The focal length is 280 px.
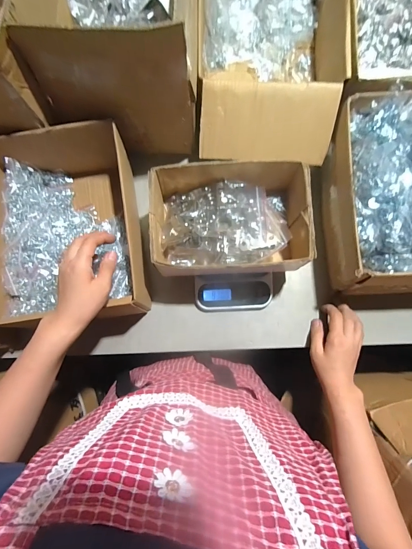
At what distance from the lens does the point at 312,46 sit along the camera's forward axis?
0.65 metres

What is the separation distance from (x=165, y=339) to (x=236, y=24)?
665 mm

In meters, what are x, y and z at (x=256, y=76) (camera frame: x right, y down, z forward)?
(0.100, -0.404, 0.633)

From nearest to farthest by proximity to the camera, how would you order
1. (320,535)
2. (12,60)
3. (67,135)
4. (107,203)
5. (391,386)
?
1. (320,535)
2. (12,60)
3. (67,135)
4. (107,203)
5. (391,386)

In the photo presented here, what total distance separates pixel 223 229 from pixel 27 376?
1.166 ft

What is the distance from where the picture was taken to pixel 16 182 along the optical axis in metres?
0.51

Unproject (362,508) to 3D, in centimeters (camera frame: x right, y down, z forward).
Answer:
(20.9, 31.6, 35.3)

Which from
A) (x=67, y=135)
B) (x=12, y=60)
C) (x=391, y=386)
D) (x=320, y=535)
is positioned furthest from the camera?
(x=391, y=386)

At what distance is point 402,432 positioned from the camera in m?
0.50

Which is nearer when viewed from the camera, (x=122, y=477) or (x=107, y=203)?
(x=122, y=477)

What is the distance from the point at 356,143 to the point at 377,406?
1.636 feet

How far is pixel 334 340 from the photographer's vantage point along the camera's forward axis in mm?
475

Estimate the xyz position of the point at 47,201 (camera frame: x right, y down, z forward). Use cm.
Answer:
(-30.4, -13.5, 53.3)

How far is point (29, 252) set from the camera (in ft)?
1.53

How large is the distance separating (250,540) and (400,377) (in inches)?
27.46

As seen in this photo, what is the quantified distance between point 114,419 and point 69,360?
0.54 meters

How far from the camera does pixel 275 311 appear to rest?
1.753ft

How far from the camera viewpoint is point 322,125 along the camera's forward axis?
1.708ft

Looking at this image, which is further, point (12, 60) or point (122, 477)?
point (12, 60)

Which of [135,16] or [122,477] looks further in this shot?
[135,16]

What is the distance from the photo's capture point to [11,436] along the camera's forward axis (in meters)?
0.30

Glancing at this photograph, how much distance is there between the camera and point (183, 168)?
47.9cm

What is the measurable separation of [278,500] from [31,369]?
0.31 meters
